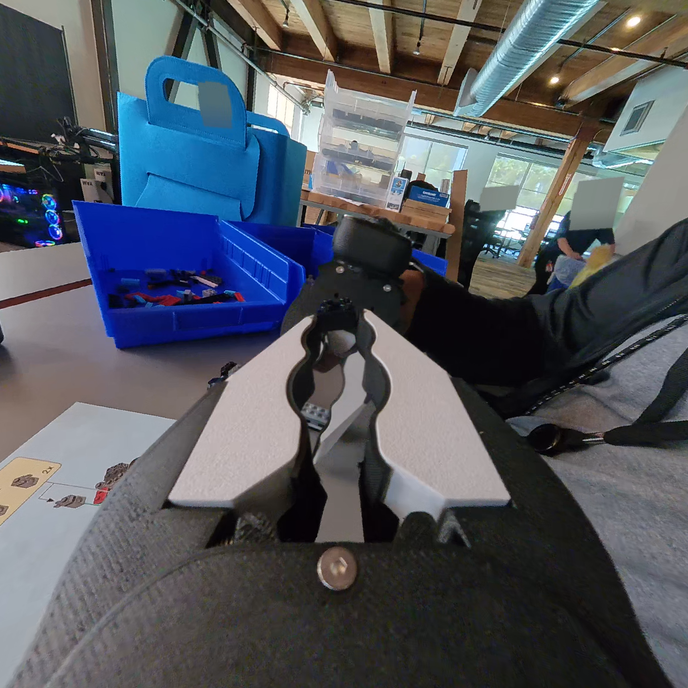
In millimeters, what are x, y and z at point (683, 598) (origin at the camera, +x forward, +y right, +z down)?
(184, 193, 145)

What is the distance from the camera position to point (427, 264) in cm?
75.2

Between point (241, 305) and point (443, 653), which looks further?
point (241, 305)

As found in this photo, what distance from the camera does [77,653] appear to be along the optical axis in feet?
0.133

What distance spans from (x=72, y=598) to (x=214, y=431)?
36 millimetres

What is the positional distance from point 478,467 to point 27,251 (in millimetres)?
748

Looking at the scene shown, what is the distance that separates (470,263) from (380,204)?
2.997 ft

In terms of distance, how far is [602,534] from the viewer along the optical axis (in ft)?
0.725

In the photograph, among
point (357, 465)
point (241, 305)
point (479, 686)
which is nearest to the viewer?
point (479, 686)

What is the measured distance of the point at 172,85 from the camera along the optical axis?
4864mm

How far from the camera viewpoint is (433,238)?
5.589 ft

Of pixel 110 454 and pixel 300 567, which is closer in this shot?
pixel 300 567

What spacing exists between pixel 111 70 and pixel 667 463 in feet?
19.454

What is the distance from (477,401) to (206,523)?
0.071 metres

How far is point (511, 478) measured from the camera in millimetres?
68

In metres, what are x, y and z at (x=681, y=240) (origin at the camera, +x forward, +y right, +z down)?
(0.321, 0.326, -0.100)

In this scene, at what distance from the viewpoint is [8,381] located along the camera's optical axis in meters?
0.271

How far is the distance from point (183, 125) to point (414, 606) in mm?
748

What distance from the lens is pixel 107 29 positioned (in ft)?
12.463

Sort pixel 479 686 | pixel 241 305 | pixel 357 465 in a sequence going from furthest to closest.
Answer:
pixel 241 305
pixel 357 465
pixel 479 686

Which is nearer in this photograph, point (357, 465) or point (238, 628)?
point (238, 628)

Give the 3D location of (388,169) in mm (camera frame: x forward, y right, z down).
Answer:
(1669, 227, -893)

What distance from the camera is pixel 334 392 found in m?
0.365
